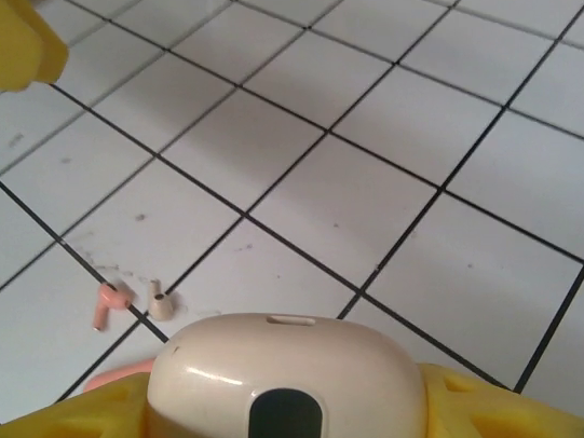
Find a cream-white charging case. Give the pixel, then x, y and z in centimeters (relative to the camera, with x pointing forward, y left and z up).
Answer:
[284, 374], at (7.0, 0.1, -2.6)

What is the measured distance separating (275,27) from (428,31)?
146mm

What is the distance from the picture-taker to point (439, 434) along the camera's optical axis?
0.207 feet

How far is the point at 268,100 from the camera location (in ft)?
1.229

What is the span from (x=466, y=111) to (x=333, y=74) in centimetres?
11.7

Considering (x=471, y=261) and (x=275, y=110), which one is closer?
(x=471, y=261)

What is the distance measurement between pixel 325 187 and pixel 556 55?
0.239 metres

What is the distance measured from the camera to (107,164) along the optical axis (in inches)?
13.66

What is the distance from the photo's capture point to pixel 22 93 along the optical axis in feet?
1.341

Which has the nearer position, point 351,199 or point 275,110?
point 351,199

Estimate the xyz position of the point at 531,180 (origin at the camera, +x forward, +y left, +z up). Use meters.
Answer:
(0.307, -0.168, 0.027)

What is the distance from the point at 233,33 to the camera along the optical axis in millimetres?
433

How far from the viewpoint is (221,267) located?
28.6 centimetres

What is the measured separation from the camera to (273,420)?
2.70 inches

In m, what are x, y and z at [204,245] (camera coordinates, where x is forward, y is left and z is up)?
(0.297, 0.062, -0.019)

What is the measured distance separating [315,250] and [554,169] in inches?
7.12

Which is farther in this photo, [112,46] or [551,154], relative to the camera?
[112,46]

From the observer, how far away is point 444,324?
25.5 centimetres
